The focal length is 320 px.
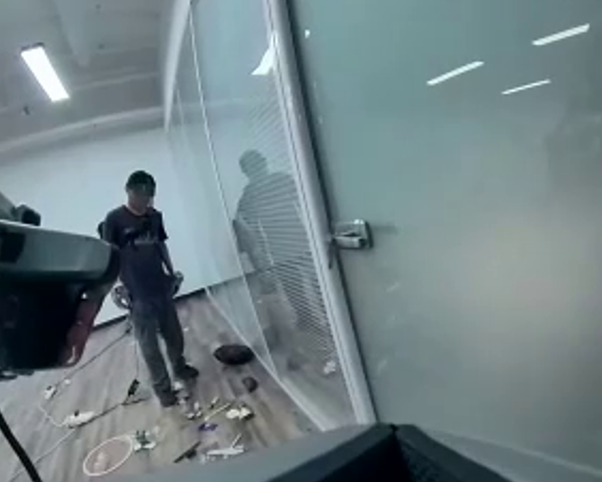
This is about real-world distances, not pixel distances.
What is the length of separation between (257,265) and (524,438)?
1.309 metres

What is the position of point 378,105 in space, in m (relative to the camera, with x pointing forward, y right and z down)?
(0.558, 0.133, -0.251)

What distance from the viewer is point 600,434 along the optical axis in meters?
0.269

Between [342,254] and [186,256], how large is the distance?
14.229ft

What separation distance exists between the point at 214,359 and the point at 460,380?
8.004 feet

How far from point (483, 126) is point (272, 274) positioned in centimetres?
109.0

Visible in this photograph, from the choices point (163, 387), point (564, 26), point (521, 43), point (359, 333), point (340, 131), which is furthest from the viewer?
point (163, 387)

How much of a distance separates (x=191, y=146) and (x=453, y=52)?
2417 mm

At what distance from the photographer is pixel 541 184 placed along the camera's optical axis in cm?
31.2

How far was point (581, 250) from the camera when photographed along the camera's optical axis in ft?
0.912

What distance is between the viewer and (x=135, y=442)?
1715 millimetres

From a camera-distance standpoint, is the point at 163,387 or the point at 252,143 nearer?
the point at 252,143

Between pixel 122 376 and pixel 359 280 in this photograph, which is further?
pixel 122 376

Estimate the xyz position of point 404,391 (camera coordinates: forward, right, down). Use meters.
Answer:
(0.724, 0.244, 0.379)

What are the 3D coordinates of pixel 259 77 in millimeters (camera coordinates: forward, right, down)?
(971, -144, -498)

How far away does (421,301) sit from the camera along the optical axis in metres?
0.579

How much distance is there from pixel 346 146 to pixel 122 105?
15.375 ft

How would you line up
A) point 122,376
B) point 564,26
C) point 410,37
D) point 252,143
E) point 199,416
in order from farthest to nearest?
point 122,376
point 199,416
point 252,143
point 410,37
point 564,26

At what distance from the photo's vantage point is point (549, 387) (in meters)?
0.344

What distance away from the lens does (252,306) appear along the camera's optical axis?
194.7 centimetres

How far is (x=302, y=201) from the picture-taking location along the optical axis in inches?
33.76

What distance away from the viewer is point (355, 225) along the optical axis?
0.718 metres

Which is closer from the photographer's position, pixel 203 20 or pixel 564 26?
pixel 564 26
